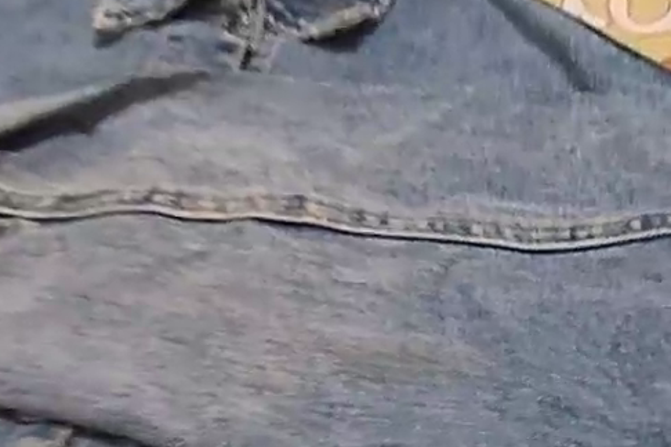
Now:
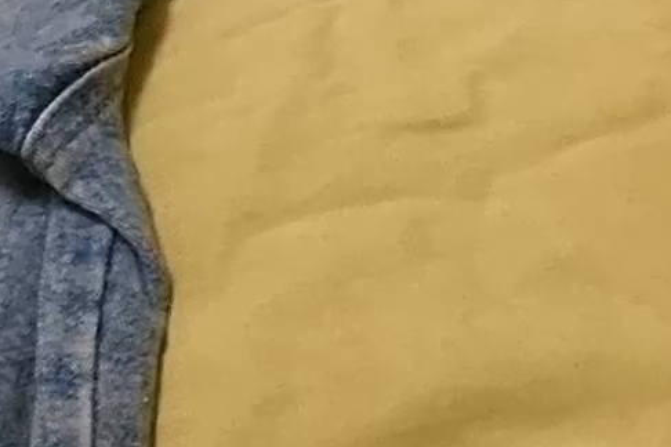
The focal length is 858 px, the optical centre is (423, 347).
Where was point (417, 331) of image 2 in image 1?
out of view
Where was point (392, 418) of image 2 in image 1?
out of view
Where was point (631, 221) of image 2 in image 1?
out of view
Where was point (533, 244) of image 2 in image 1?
out of view
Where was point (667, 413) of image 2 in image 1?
out of view
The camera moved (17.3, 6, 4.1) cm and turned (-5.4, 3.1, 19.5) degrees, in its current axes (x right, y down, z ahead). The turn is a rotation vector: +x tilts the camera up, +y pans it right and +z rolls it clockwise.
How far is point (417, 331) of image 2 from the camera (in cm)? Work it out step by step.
In image 1: out of view, so can't triangulate
Depth by eye ≈ 18.2 cm
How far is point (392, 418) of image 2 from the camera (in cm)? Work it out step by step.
In image 1: out of view, so can't triangulate
Depth by eye ≈ 17.3 cm
